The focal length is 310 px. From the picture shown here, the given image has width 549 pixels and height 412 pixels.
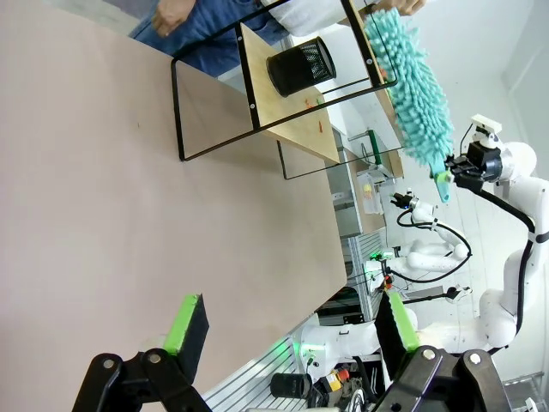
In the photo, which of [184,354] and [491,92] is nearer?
[184,354]

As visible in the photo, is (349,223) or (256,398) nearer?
(256,398)

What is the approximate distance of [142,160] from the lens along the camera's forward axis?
0.434m

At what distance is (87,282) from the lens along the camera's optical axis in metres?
0.316

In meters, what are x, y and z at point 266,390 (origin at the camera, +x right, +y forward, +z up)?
(-0.023, 0.794, -0.520)

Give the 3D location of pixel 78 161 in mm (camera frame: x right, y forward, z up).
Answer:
(-246, 334, 61)

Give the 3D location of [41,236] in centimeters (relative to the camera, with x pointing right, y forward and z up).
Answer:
(-25.7, 27.5, -2.9)

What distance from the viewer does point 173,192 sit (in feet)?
1.578

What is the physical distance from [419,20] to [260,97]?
271.8cm

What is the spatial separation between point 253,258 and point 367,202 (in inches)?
69.88

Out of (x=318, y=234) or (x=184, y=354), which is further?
(x=318, y=234)

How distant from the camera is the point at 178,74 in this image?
54.1cm

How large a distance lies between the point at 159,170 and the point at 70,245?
194 mm

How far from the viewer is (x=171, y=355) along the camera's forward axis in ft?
0.313

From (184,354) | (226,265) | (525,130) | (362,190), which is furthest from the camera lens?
(525,130)

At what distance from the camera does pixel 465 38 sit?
7.760 ft

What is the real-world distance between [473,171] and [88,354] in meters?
0.742

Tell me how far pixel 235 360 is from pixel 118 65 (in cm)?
53.7

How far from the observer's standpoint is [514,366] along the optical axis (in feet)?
8.402

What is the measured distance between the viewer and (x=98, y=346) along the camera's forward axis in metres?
0.305

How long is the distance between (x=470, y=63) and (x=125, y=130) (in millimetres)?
3746

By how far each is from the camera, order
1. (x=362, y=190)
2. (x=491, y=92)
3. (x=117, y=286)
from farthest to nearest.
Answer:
(x=491, y=92) > (x=362, y=190) > (x=117, y=286)

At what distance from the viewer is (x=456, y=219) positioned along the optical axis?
11.006ft
